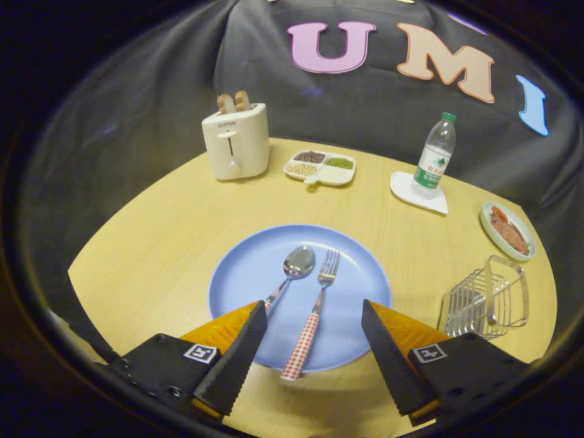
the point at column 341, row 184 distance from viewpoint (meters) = 0.402
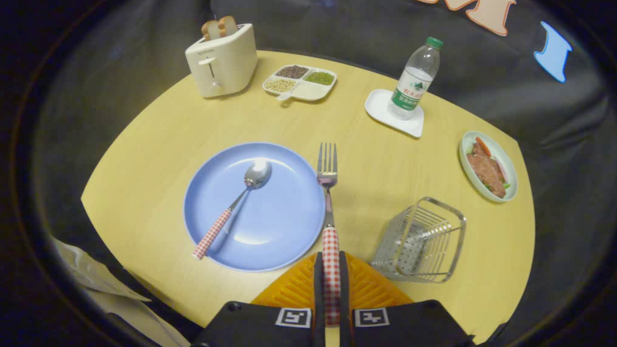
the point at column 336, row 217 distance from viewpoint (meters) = 0.289
